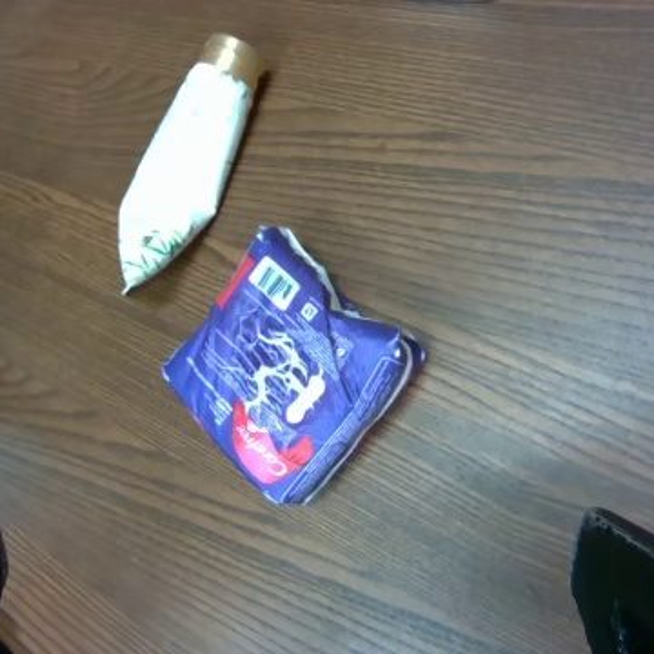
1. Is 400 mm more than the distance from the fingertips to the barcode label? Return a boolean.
true
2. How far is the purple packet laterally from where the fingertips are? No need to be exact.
Around 3 mm right.
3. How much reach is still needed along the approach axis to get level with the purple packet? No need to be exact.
That'd be 229 mm.
